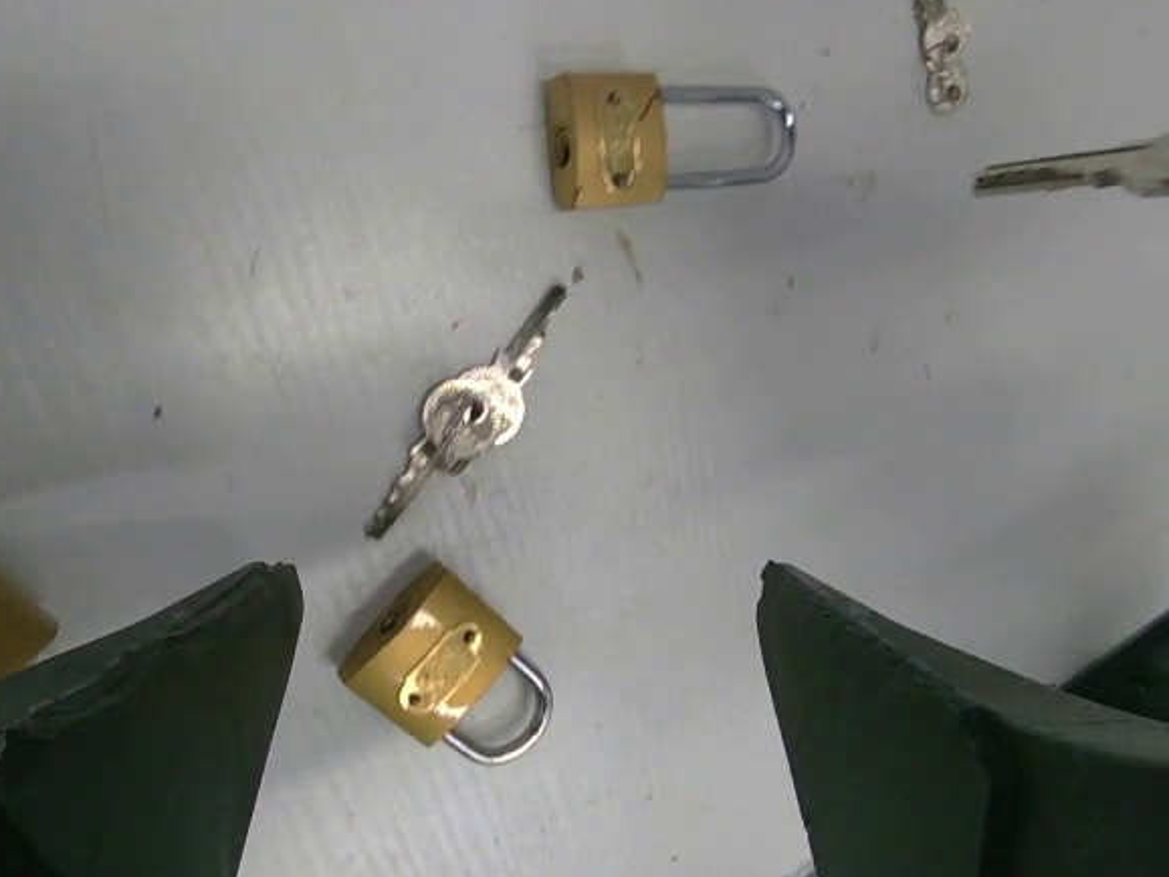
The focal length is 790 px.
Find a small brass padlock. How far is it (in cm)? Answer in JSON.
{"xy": [435, 649], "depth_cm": 19.1}
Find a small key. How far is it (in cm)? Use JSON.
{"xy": [1135, 168], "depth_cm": 11.9}
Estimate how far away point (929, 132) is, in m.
0.245
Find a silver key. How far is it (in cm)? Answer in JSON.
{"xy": [471, 415], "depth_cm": 19.2}
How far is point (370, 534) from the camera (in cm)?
18.9
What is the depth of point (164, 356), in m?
0.162
